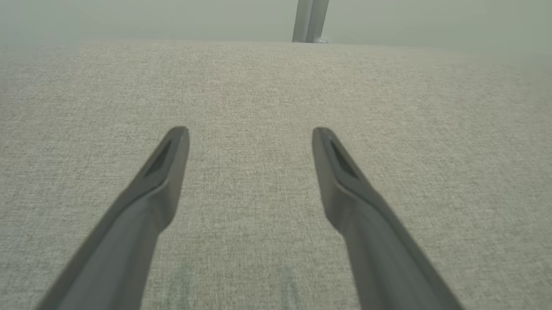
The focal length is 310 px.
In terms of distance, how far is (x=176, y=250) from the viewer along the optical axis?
0.483ft

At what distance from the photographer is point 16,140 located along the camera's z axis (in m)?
0.18

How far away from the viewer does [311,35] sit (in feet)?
2.18

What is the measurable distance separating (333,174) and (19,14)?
0.72 metres

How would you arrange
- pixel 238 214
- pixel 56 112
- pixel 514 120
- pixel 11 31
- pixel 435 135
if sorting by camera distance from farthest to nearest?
pixel 11 31 → pixel 514 120 → pixel 435 135 → pixel 56 112 → pixel 238 214

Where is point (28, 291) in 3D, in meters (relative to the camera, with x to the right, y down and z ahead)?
(-0.105, 0.059, 0.124)

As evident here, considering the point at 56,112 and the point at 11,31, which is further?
the point at 11,31

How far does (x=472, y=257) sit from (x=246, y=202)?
0.382 ft

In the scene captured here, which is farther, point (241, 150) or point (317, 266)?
point (241, 150)

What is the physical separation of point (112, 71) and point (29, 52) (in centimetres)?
8.6

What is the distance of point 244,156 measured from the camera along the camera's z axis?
0.19m

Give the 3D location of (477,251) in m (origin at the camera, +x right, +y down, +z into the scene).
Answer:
(0.102, 0.049, 0.173)

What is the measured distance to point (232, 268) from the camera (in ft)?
0.48

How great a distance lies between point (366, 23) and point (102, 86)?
1.969ft

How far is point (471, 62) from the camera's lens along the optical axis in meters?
0.35

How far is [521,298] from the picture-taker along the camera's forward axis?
15.9cm

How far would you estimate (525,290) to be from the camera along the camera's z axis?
163 mm

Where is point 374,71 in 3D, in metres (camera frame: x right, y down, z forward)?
(0.093, -0.080, 0.300)

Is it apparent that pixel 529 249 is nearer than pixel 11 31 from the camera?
Yes

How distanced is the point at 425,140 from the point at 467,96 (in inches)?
3.73

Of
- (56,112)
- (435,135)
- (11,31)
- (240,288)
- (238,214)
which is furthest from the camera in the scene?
(11,31)

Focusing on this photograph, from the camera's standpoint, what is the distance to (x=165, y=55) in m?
0.27

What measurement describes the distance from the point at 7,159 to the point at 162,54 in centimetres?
15.5
